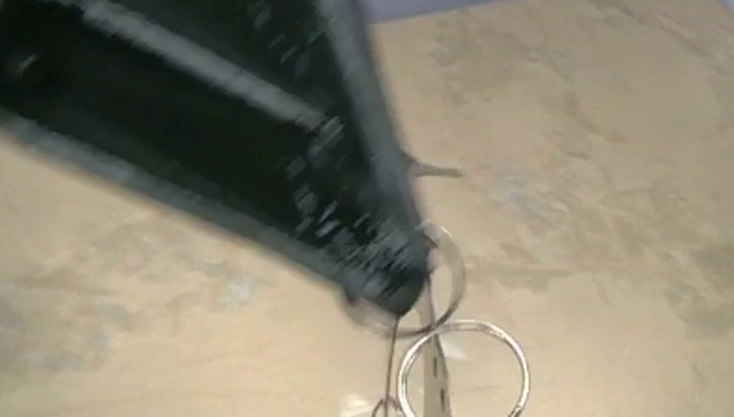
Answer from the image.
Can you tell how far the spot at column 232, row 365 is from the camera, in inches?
19.1

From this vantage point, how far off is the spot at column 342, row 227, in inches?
5.6

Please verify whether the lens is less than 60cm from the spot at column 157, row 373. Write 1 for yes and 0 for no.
1

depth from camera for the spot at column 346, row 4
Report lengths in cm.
13.3

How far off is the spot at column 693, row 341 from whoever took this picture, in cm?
51.1

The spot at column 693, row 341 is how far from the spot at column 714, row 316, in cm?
2.9

